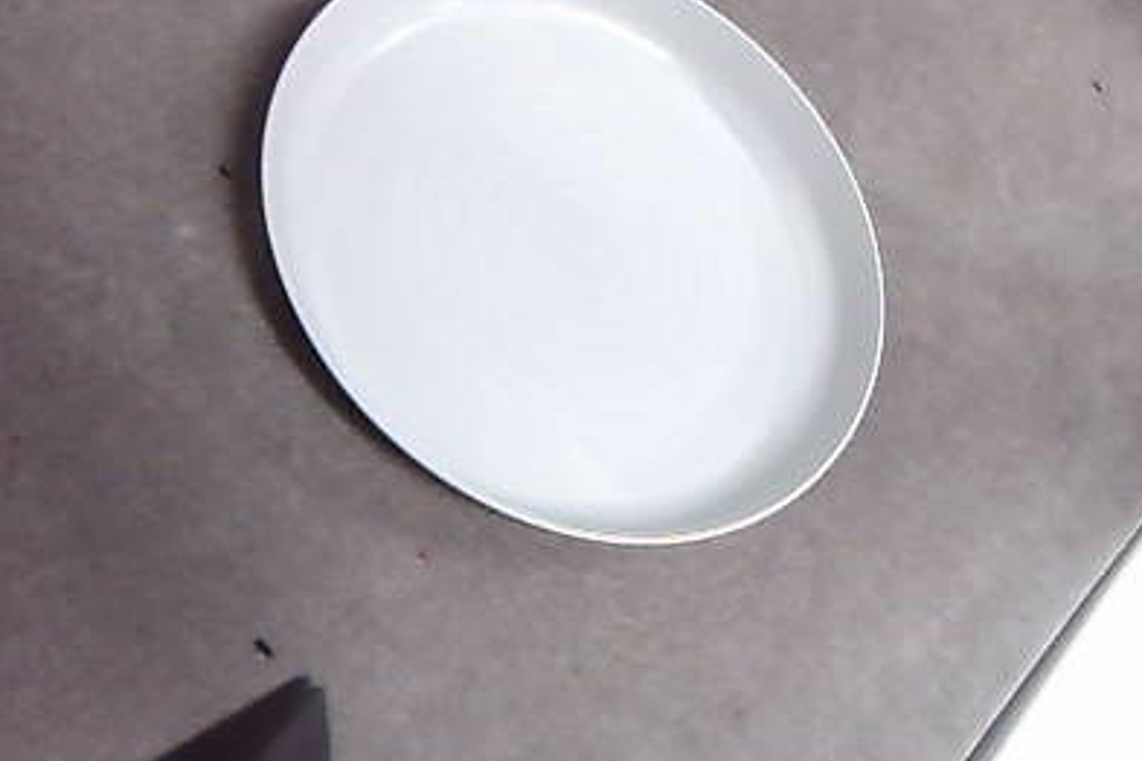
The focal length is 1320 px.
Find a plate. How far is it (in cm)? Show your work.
Pixel: (576, 242)
Edge pixels: (333, 0), (814, 481)
Apparent size = √((814 − 333)² + (481 − 0)²) = 680 px
Actual size ≈ 18.7 cm
Depth = focal length × actual size ÷ apparent size = 1320 × 18.7 ÷ 680 = 36.3 cm
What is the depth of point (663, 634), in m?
0.357
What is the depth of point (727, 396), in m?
0.390
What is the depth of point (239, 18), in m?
0.359
